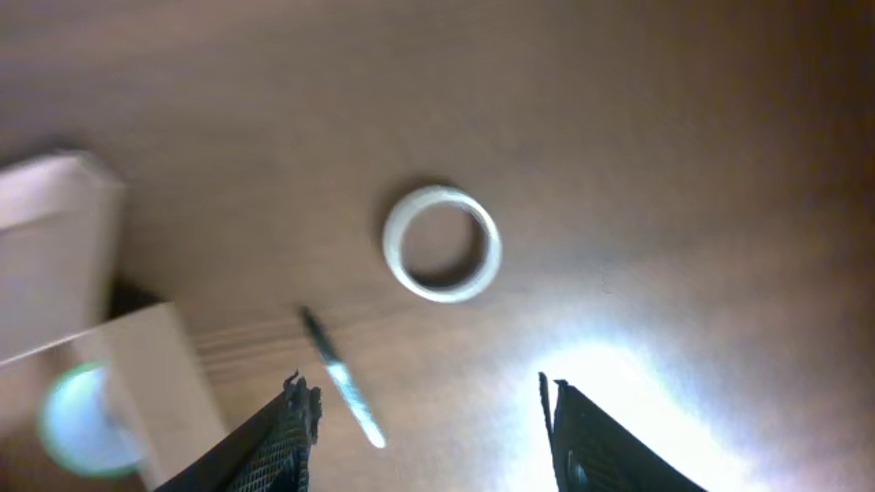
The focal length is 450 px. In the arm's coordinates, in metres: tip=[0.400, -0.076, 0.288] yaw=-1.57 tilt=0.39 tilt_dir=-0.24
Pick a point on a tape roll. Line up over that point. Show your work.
Tape roll: at (429, 197)
Going straight down, the gripper lands at: (402, 271)
Gap right in the image ≈ 0.022 m
Gap up in the image ≈ 0.061 m
Image right, in the arm's axes = (cos(yaw), sin(yaw)) = (cos(-1.57), sin(-1.57)) = (0.001, -1.000)
Image up, in the arm's axes = (-sin(yaw), cos(yaw)) = (1.000, 0.001)
Move = gap right × image right + gap up × image up = 0.022 × (0.001, -1.000) + 0.061 × (1.000, 0.001) = (0.061, -0.022) m
New position = tip + move = (0.400, -0.076) + (0.061, -0.022) = (0.461, -0.098) m
Distance to move = √(0.061² + (-0.022)²) = 0.065 m
Already lined up (within 0.02 m)? 0.065 ≥ 0.02, so no
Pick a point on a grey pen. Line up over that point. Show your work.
Grey pen: at (335, 368)
Going straight down, the gripper lands at: (402, 271)
Gap right in the image ≈ -0.057 m
Gap up in the image ≈ -0.085 m
Image right, in the arm's axes = (cos(yaw), sin(yaw)) = (cos(-1.57), sin(-1.57)) = (0.001, -1.000)
Image up, in the arm's axes = (-sin(yaw), cos(yaw)) = (1.000, 0.001)
Move = gap right × image right + gap up × image up = -0.057 × (0.001, -1.000) + (-0.085) × (1.000, 0.001) = (-0.085, 0.057) m
New position = tip + move = (0.400, -0.076) + (-0.085, 0.057) = (0.315, -0.019) m
Distance to move = √((-0.085)² + 0.057²) = 0.102 m
Already lined up (within 0.02 m)? 0.102 ≥ 0.02, so no
